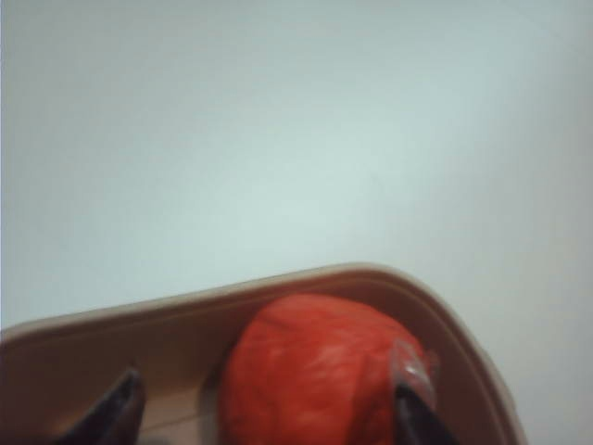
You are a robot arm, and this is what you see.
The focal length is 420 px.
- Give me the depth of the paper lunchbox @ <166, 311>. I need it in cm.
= 14.8
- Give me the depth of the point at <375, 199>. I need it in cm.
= 25.9
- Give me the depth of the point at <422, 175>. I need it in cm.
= 28.1
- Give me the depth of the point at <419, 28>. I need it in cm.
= 39.5
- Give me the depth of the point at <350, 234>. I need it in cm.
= 24.0
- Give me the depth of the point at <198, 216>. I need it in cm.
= 22.5
